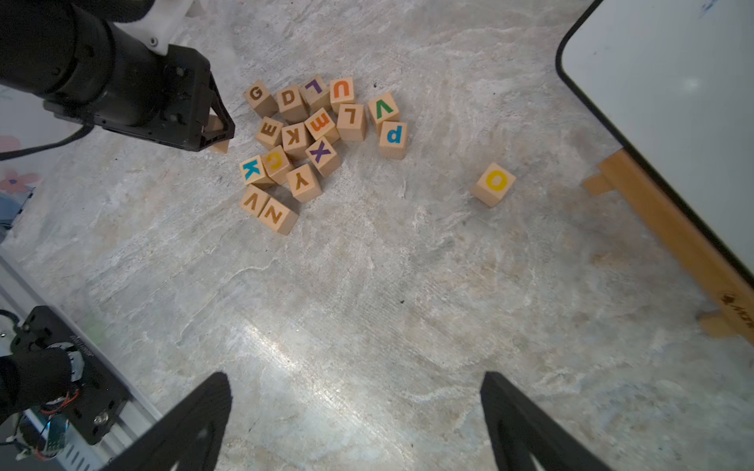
Fingertips to the wooden stand at (x=621, y=175), what's the distance?
About 29.1 centimeters
Fingertips to the white board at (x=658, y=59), what's the distance?
About 31.5 centimeters
Fingertips to the wooden block at (x=491, y=188), what's the distance?
About 24.8 centimeters
Fingertips to the light-wood letter block at (x=323, y=156), what's the distance?
About 26.4 centimeters
